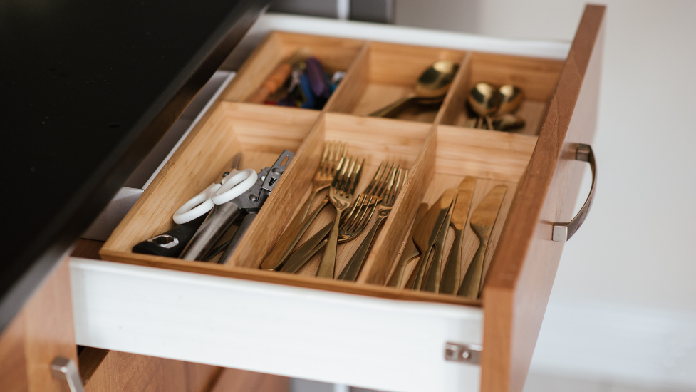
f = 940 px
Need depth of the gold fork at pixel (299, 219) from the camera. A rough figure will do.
Around 0.86 meters

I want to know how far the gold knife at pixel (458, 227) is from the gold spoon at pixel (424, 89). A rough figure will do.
Around 0.26 meters

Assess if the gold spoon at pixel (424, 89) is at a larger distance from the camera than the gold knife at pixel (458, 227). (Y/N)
Y

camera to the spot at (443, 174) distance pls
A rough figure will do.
Around 0.94 meters

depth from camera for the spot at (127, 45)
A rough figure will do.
Around 0.88 meters

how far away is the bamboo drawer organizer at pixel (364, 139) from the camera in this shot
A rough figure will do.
Around 0.95 meters

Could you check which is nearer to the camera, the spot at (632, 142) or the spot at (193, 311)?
The spot at (193, 311)

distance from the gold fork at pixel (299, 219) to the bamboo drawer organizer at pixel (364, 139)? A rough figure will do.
Around 0.13 meters

